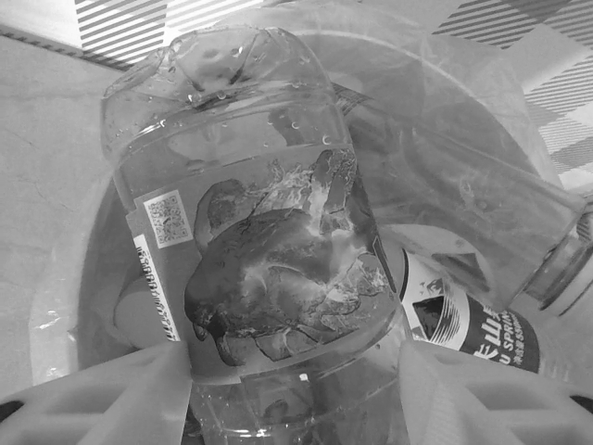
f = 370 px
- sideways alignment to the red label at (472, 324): Right by 0.08 m.
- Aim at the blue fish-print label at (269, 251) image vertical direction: Up.
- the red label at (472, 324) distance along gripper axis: 0.06 m.
